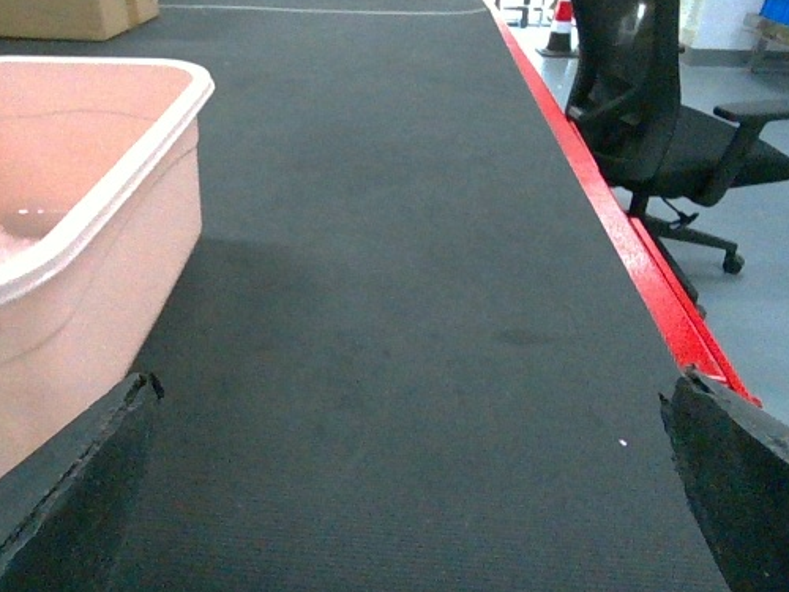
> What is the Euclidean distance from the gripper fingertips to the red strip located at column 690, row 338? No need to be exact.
42 cm
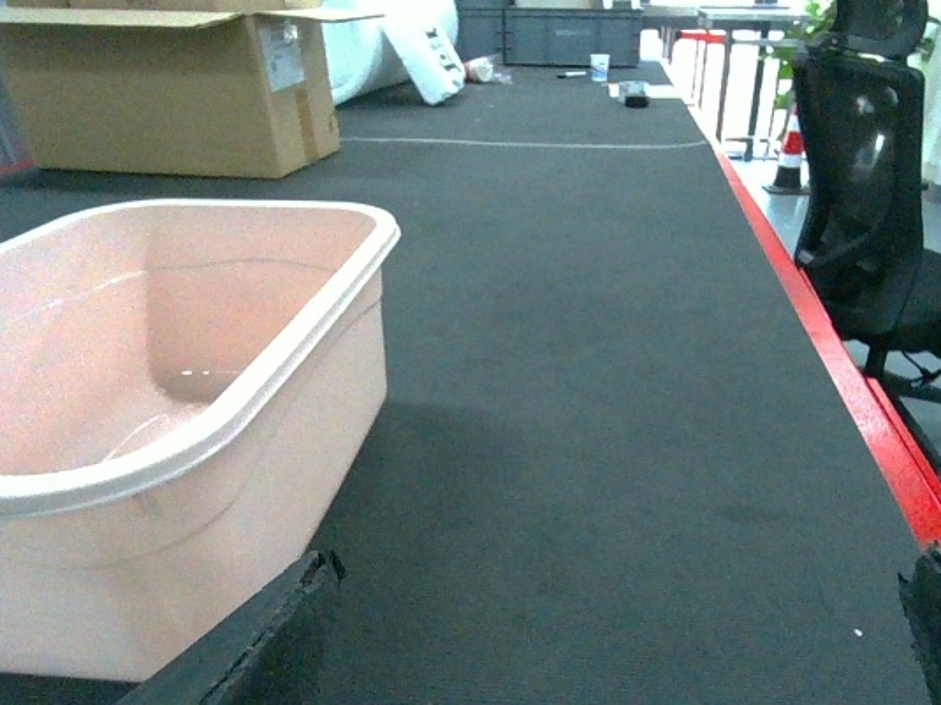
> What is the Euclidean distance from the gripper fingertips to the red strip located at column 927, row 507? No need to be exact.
43 cm
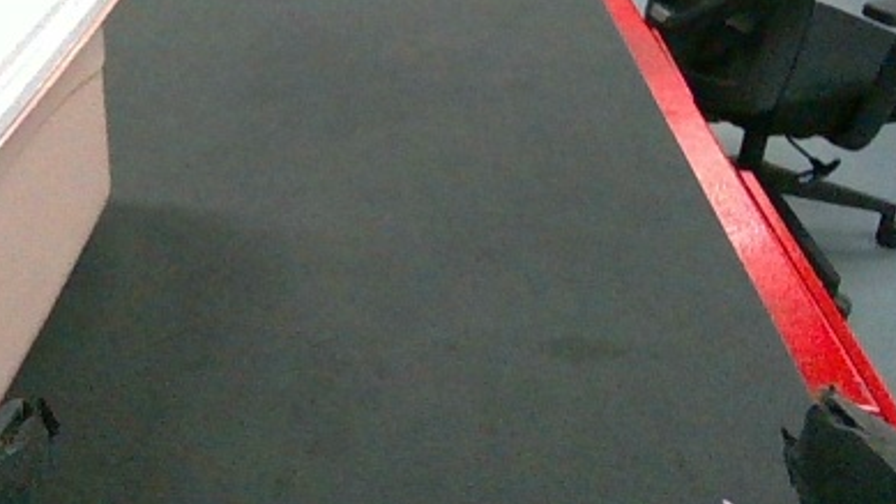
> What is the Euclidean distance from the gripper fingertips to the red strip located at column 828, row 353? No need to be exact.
42 cm
